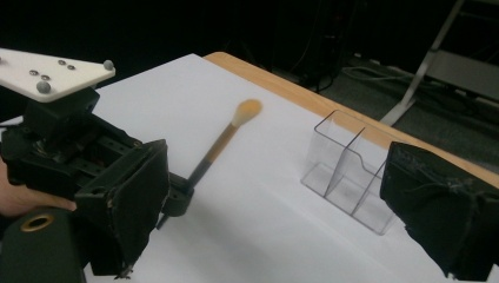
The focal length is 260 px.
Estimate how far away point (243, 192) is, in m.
0.36
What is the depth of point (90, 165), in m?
0.19
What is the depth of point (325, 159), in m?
0.32
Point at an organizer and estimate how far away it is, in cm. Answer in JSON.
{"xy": [344, 188], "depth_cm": 32.1}
